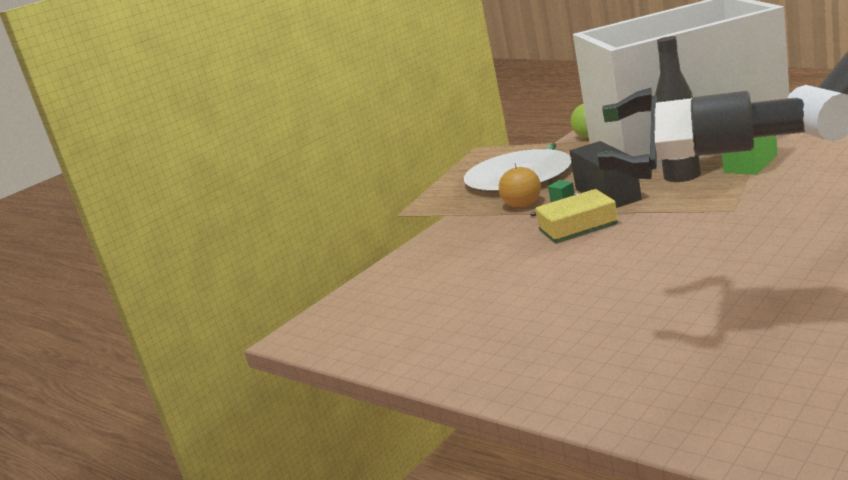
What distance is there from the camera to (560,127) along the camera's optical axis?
4.10 metres

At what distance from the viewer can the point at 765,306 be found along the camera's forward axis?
105.7 cm

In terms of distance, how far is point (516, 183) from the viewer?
1.47 metres

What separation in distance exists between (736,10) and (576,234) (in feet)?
1.92

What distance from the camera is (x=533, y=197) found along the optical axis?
1484mm

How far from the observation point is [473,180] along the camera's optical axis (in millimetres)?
1649

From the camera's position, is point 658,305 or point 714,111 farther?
point 658,305

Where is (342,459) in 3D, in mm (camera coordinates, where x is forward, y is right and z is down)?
(1830, -167, 451)

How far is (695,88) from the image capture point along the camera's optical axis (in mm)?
1496

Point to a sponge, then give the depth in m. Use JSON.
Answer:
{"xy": [576, 216], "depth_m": 1.339}

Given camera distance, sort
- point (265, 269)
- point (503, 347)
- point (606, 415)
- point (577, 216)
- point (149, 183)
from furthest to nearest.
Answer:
point (265, 269) → point (149, 183) → point (577, 216) → point (503, 347) → point (606, 415)

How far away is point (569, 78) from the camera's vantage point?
4.88m

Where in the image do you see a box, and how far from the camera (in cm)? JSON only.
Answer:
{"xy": [602, 180], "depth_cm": 140.3}

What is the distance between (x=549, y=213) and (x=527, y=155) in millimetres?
378

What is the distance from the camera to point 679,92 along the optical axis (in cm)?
140.4

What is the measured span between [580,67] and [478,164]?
26.2 centimetres

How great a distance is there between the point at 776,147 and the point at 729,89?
127mm

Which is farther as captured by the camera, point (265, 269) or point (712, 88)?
point (265, 269)

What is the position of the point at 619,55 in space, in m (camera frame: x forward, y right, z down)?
(1.455, 0.319, -0.301)
